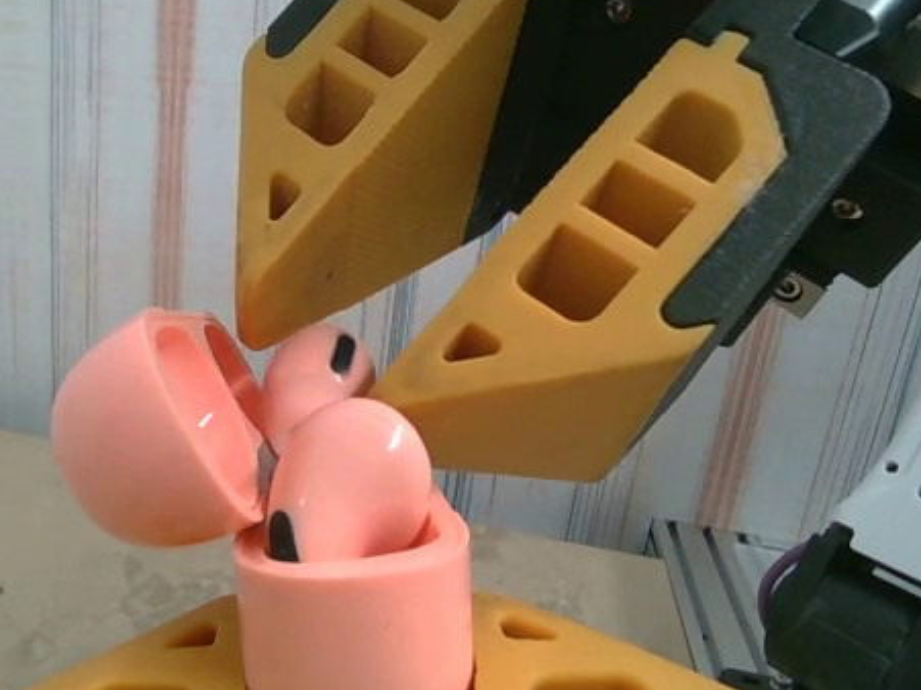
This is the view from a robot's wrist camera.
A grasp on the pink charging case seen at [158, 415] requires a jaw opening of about 2 cm.
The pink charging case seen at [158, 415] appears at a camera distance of 7 cm.
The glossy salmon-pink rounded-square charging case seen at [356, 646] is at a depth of 6 cm.
